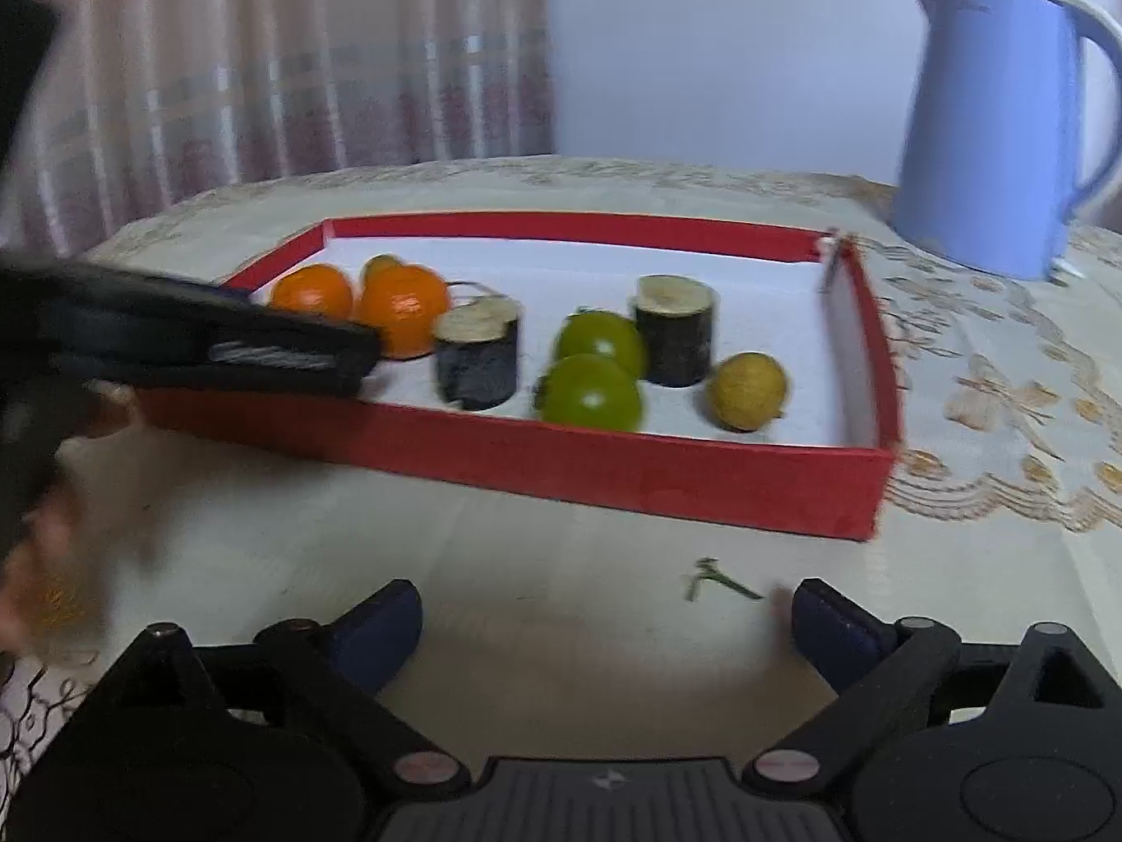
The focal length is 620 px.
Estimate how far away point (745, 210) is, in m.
0.47
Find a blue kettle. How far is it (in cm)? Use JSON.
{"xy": [990, 194], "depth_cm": 36.3}
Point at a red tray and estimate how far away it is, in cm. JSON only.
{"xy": [779, 488], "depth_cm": 16.6}
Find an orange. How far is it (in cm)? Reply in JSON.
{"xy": [405, 298], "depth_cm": 24.9}
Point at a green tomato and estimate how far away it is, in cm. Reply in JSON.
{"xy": [583, 391], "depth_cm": 19.3}
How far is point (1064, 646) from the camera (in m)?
0.07
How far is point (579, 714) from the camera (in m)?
0.14
